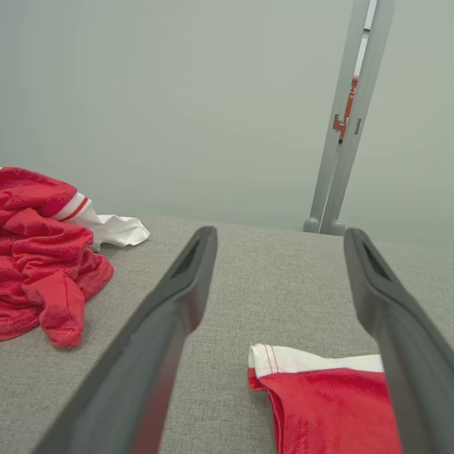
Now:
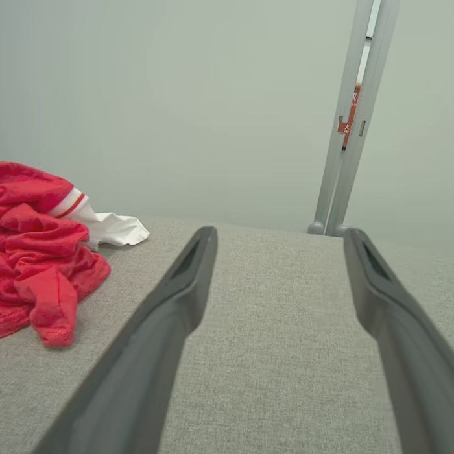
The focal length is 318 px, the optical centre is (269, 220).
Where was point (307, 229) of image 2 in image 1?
[302, 226]
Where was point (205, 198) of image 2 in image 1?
[202, 194]
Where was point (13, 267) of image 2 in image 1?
[21, 271]
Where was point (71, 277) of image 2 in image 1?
[76, 280]
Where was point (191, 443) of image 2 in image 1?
[197, 438]
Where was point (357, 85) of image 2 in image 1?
[354, 79]
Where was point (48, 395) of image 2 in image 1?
[60, 394]
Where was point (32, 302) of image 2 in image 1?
[40, 304]
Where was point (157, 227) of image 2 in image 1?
[157, 226]
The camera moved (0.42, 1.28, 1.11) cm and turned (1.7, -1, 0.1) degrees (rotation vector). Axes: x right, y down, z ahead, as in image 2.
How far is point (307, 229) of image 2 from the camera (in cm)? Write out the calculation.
Same point in image 1: (302, 226)
Lens distortion: small
With the camera's turn undone = (302, 226) rotated by (-1.7, 1, -0.1) degrees = (308, 235)
Parallax in y = 235 - 229 = 6 px, too small to triangulate
Estimated depth ≈ 82.4 cm
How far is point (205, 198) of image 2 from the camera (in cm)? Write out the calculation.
Same point in image 1: (202, 194)
Lens distortion: small
With the camera's turn undone = (202, 194) rotated by (-1.7, 1, -0.1) degrees = (208, 204)
Parallax in y = 204 - 198 = 6 px, too small to triangulate
Estimated depth ≈ 77.9 cm
